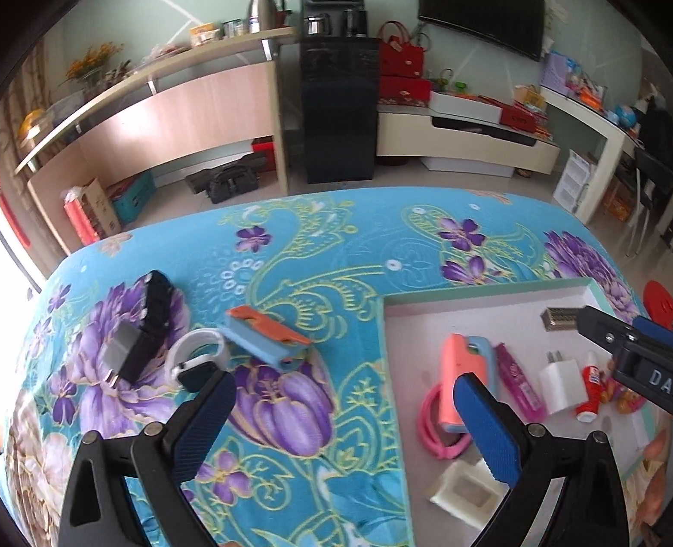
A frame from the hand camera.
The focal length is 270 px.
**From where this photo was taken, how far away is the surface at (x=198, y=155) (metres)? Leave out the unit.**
1.309

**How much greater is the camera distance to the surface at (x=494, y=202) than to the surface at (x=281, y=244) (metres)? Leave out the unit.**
0.058

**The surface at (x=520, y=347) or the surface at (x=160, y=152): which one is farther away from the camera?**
surface at (x=160, y=152)

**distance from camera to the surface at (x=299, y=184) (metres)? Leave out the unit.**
1.229

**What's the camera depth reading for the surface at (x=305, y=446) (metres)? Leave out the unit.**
0.157

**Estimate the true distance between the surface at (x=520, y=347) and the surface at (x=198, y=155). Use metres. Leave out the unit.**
1.679

